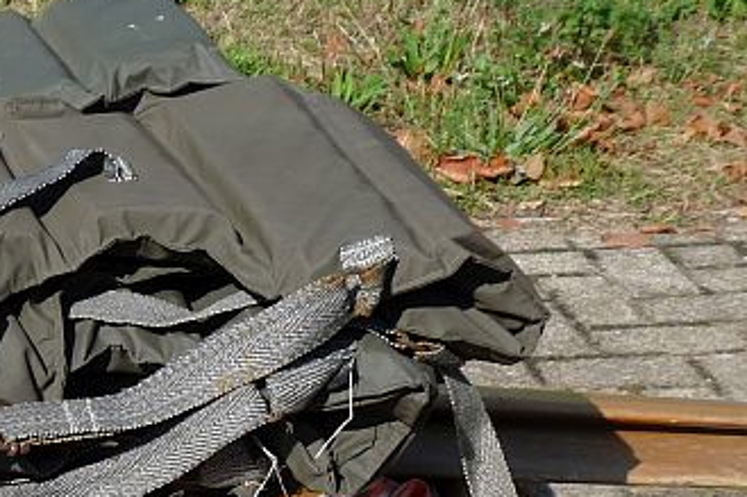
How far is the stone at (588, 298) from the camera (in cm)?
436.2
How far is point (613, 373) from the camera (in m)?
4.085
